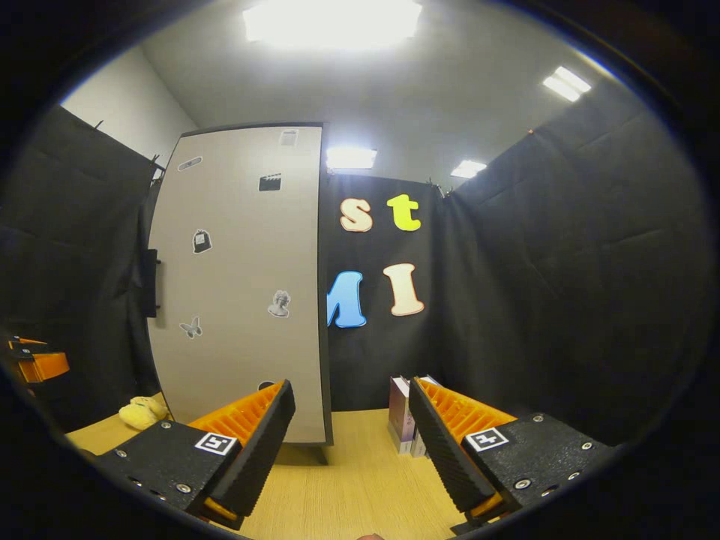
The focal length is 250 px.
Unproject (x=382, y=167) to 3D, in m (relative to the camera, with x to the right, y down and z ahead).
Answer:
(0.310, -1.560, 2.953)

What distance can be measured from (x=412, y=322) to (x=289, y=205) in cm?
85.2

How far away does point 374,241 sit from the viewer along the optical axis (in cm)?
118.3

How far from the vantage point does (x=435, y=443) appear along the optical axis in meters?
0.082

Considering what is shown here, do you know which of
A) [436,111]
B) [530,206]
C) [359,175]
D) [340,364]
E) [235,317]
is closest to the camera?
[235,317]

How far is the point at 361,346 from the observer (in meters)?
0.990

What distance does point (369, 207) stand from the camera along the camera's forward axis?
4.114ft

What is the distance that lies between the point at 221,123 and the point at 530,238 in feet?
10.038

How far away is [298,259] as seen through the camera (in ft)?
1.251

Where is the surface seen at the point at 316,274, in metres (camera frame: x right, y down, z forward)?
(-0.071, 0.008, 0.392)

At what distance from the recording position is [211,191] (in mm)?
337

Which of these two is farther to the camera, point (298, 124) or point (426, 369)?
point (426, 369)

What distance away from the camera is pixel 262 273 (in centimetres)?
35.3

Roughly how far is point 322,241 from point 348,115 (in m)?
2.425

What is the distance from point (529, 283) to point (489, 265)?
9.43 inches

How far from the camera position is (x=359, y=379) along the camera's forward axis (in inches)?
36.90

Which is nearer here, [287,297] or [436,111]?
[287,297]
